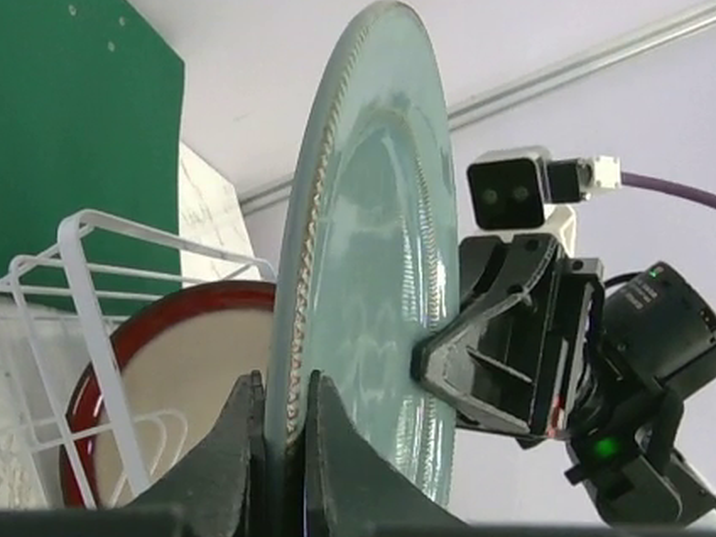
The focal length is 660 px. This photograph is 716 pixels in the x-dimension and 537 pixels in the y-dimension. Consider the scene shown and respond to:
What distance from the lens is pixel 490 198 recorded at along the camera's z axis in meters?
0.39

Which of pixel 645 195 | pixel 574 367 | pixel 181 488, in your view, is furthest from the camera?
pixel 645 195

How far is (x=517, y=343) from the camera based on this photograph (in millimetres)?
329

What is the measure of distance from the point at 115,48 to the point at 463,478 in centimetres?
69.3

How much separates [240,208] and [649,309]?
745 millimetres

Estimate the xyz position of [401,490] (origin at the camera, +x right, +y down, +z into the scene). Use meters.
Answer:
(0.005, 0.028, 0.083)

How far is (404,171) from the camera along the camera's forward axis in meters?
0.23

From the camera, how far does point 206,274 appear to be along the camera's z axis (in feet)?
2.44

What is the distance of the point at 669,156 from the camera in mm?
949

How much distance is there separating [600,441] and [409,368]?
204 mm

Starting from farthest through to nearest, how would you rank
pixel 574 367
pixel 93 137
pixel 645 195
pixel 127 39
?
pixel 645 195
pixel 127 39
pixel 93 137
pixel 574 367

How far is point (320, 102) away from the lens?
0.420 feet

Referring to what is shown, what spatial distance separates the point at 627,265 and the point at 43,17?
0.77m

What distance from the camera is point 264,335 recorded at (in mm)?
382

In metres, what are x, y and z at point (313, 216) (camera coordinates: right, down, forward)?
(-0.008, -0.009, 0.116)

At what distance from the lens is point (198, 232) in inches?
30.18

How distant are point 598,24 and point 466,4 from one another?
0.794 ft

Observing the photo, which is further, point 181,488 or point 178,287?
point 178,287

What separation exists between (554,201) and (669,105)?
27.27 inches

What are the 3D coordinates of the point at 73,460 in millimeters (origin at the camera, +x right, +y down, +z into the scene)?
(-155, 105, 343)

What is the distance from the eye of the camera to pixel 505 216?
0.39 m

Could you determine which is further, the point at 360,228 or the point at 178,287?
the point at 178,287

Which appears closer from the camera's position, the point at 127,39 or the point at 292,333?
the point at 292,333
